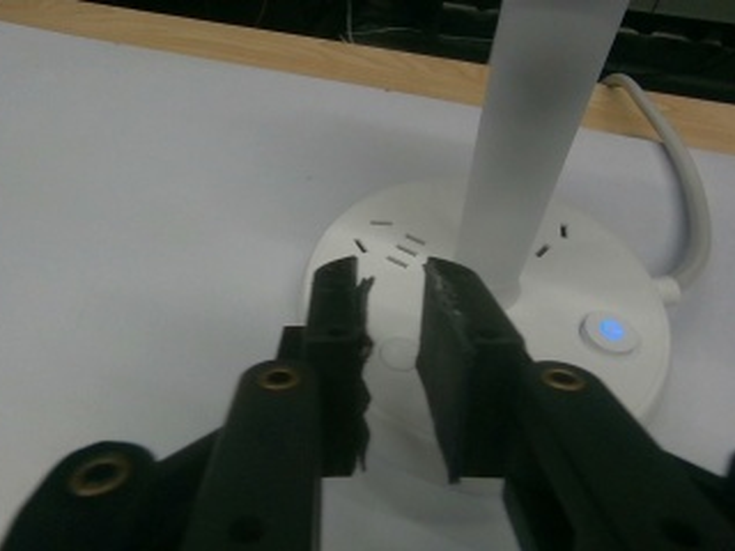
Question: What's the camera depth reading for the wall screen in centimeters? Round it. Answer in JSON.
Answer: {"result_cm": null}

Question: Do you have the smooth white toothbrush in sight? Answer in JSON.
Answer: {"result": false}

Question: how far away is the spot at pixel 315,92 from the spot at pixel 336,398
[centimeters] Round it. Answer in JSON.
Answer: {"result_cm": 26}

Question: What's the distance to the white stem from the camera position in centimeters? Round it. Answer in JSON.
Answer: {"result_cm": 11}

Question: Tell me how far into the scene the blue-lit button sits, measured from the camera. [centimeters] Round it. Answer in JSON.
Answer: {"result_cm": 15}

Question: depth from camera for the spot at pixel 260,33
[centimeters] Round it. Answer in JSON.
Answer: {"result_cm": 39}

